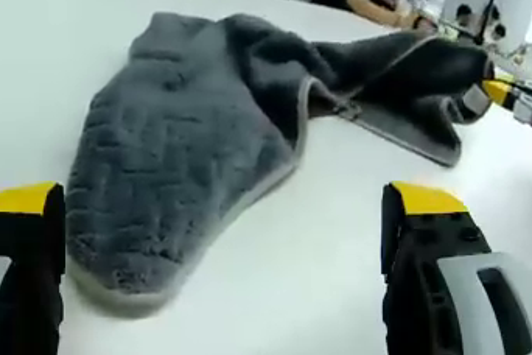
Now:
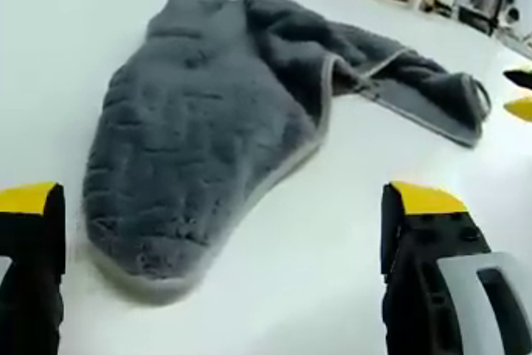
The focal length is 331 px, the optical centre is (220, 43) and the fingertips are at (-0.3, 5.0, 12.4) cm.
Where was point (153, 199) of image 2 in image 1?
[130, 218]
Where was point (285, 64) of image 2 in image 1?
[264, 86]
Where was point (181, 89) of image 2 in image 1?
[160, 112]
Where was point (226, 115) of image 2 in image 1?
[203, 139]
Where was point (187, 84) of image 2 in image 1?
[166, 107]
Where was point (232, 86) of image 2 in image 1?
[211, 109]
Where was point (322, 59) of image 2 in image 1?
[300, 82]
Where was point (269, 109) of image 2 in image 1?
[247, 132]
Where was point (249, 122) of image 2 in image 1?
[227, 145]
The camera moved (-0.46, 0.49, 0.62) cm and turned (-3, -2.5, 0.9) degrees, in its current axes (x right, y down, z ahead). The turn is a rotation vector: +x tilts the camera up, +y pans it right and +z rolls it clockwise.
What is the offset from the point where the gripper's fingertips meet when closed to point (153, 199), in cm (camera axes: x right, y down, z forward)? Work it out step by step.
Match in image 1: (130, 218)
Lens distortion: too large to triangulate
Estimated depth ≈ 12.6 cm
Right of the camera ≈ -2.8 cm
Down from the camera ≈ 6.5 cm
From the fingertips = (right, down, depth) - fingertips = (-2.8, 6.5, 12.6) - (-0.3, 5.0, 12.4) = (-2.5, 1.5, 0.2) cm
Between the fingers? maybe
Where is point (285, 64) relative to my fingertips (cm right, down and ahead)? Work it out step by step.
Match in image 1: (264, 86)
Lens distortion: small
With the camera's turn undone = (264, 86) rotated by (3, 2.5, -0.9) degrees = (279, 68)
Parallax in x = 279 - 285 = -6 px, too small to triangulate
Estimated depth ≈ 29.3 cm
Right of the camera ≈ 5.9 cm
Down from the camera ≈ 1.9 cm
From the fingertips = (right, down, depth) - fingertips = (5.9, 1.9, 29.3) - (-0.3, 5.0, 12.4) = (6.2, -3.1, 16.9) cm
Between the fingers? no
